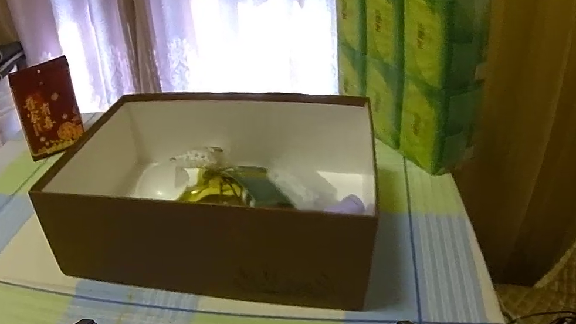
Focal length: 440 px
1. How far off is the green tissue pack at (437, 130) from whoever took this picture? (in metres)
I'd estimate 0.550 m.
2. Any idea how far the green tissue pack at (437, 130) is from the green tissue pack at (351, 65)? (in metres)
About 0.202 m.
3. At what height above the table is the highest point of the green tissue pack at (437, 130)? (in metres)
Its top is 0.120 m up.
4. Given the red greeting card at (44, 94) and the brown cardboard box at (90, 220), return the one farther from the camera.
Looks like the red greeting card.
